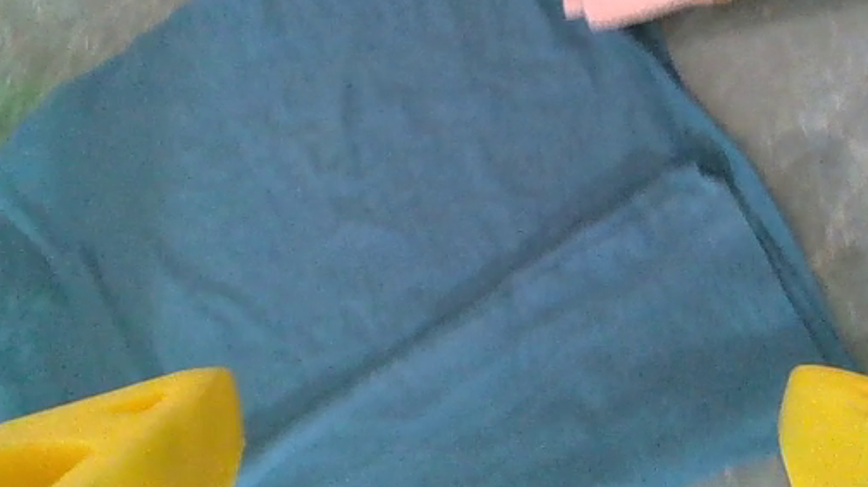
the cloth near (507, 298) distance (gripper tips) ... 229 millimeters
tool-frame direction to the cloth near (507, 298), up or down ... down
